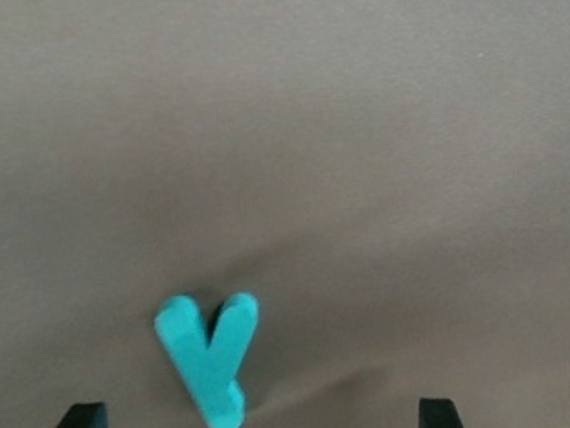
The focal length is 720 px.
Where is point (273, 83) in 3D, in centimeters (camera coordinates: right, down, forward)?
(-0.3, -3.2, 17.0)

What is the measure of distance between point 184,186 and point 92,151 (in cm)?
2.3

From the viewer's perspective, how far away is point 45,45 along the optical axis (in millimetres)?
165

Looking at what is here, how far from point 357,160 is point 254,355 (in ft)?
0.18

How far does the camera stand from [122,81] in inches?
6.63

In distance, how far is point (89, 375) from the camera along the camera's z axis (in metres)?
0.18

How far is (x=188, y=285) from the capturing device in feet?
0.59

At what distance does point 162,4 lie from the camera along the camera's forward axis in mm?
165

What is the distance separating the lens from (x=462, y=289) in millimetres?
184

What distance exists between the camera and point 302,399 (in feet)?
0.62

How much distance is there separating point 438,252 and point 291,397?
5.3 centimetres

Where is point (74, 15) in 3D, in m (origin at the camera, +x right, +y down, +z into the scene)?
(-0.049, -0.046, 0.164)

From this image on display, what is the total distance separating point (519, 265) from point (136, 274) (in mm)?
97

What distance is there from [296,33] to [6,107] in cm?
7.1

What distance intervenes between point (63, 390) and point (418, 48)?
12.3 centimetres

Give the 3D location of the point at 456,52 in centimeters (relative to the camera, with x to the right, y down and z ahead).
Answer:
(4.2, -4.0, 17.1)

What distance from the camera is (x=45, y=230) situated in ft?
0.57

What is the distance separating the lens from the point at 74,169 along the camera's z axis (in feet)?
0.56
